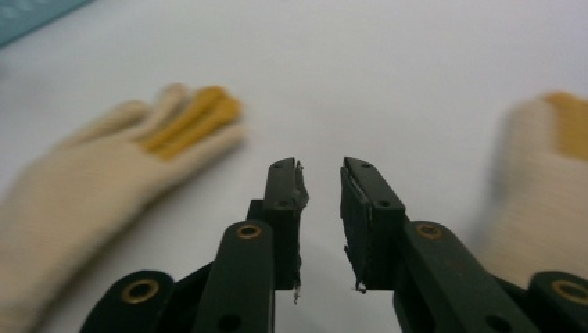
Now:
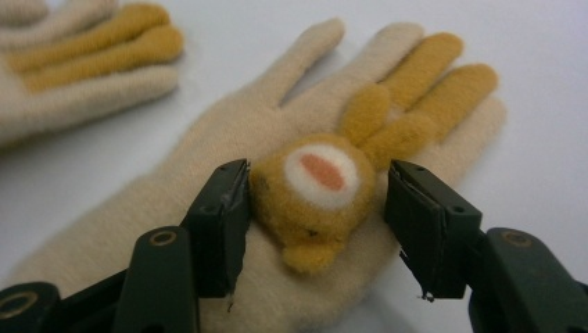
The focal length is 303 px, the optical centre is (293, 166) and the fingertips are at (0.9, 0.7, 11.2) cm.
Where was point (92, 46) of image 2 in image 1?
[185, 123]
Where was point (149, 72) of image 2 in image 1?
[229, 130]
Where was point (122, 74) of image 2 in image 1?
[213, 135]
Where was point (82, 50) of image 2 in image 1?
[181, 127]
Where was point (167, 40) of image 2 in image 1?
[231, 107]
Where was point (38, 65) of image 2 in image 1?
[160, 144]
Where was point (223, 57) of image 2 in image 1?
[270, 108]
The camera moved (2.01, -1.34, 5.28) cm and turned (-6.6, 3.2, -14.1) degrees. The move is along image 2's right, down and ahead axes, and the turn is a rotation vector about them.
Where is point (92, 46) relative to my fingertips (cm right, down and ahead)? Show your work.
In image 1: (185, 123)
Lens distortion: small
Without the rotation = (185, 123) rotated by (6.6, -3.2, 14.1) degrees = (181, 57)
Parallax in x = 181 − 92 = 89 px
Pixels from centre = 181 − 293 = -112 px
Depth = (focal length × move right − pixels from centre × move ahead) / parallax = (303 × 2.01 − (-112) × 5.28) / 89 = (609.03 − (-591.36)) / 89 = 1200.39 / 89 = 13.5 cm
Right of the camera ≈ -9.1 cm
Down from the camera ≈ -5.4 cm
From the fingertips = (right, down, depth) − fingertips = (-9.1, -5.4, 13.5) − (0.9, 0.7, 11.2) = (-10.0, -6.1, 2.3) cm
Between the fingers? no
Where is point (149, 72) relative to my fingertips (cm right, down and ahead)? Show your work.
In image 1: (229, 130)
Lens distortion: small
Without the rotation = (229, 130) rotated by (6.6, -3.2, 14.1) degrees = (225, 76)
Parallax in x = 225 − 149 = 76 px
Pixels from centre = 225 − 293 = -68 px
Depth = (focal length × move right − pixels from centre × move ahead) / parallax = (303 × 2.01 − (-68) × 5.28) / 76 = (609.03 − (-359.04)) / 76 = 968.07 / 76 = 12.7 cm
Right of the camera = (x − centre x) × depth / focal length = (149 − 293) × 12.7 / 303 = -6.0 cm
Down from the camera = (y − centre y) × depth / focal length = (72 − 166) × 12.7 / 303 = -3.9 cm
From the fingertips = (right, down, depth) − fingertips = (-6.0, -3.9, 12.7) − (0.9, 0.7, 11.2) = (-6.9, -4.6, 1.5) cm
Between the fingers? no
